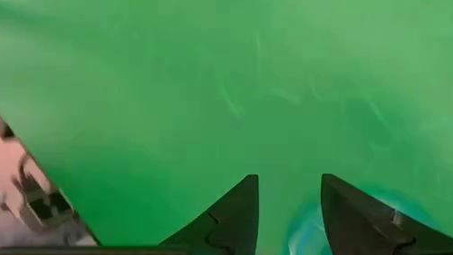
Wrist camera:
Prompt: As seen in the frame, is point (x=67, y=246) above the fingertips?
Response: No.

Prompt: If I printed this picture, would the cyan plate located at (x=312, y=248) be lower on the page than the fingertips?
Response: Yes.

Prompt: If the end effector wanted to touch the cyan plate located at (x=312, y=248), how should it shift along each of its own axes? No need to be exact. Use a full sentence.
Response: Using the gripper's own axes, the move from the fingertips to the cyan plate located at (x=312, y=248) is 42 millimetres to the right, 157 millimetres down and 143 millimetres forward.

